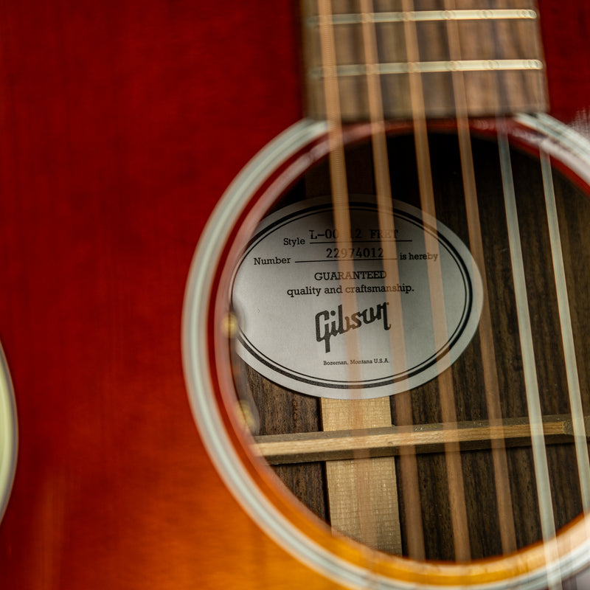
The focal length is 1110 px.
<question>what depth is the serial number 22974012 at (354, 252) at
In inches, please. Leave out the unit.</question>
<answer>13.1</answer>
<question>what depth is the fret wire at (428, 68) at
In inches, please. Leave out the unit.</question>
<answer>10.7</answer>
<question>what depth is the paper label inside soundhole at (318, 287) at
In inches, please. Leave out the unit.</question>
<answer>13.1</answer>
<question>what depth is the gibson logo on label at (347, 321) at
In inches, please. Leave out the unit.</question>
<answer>13.0</answer>
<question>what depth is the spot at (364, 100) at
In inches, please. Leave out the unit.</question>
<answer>10.6</answer>
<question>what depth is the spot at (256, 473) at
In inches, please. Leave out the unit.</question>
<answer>10.2</answer>
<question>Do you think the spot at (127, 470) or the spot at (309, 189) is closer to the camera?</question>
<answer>spot at (127, 470)</answer>
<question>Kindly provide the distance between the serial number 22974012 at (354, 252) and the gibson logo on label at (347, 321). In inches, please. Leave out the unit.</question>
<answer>0.8</answer>
